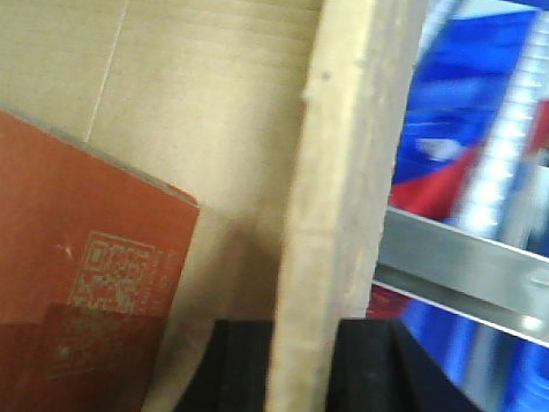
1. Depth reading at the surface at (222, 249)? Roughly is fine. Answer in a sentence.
That's 0.26 m.
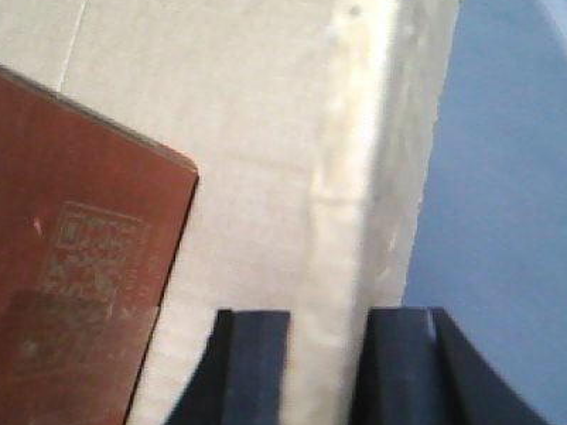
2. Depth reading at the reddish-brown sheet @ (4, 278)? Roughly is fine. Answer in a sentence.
That's 0.16 m.
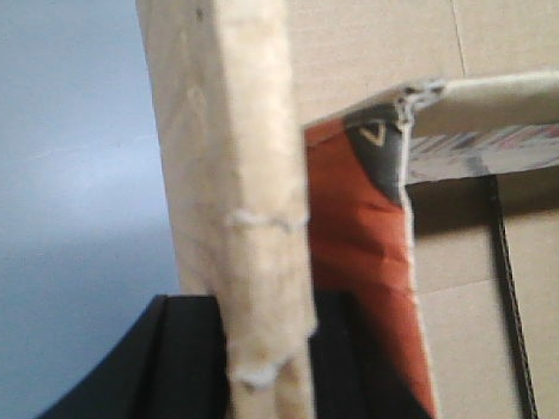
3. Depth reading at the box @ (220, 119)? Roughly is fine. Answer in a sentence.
That's 0.09 m.
